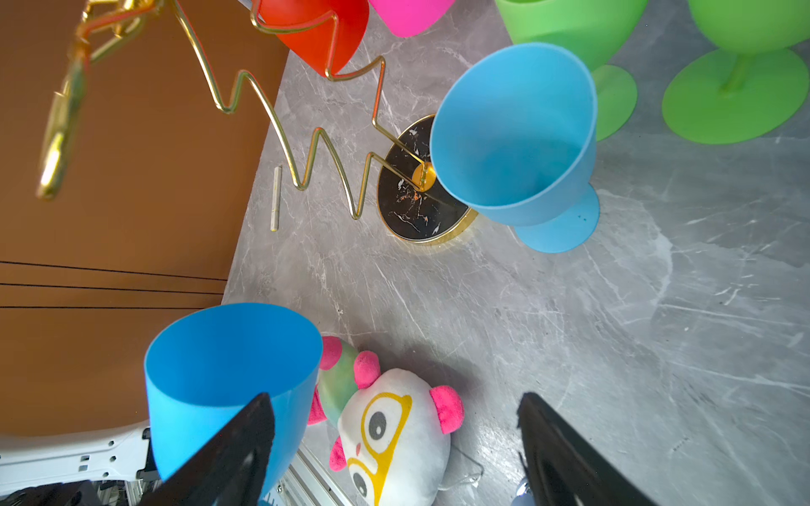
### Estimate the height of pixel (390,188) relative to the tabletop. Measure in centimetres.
2.0

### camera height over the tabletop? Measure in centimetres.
30.3

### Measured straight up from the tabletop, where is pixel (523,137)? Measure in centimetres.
10.3

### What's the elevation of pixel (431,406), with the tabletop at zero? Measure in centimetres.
4.5

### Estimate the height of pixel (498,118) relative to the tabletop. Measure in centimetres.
12.7

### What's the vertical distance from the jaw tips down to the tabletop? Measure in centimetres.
22.1

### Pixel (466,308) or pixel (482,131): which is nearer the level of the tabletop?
pixel (466,308)

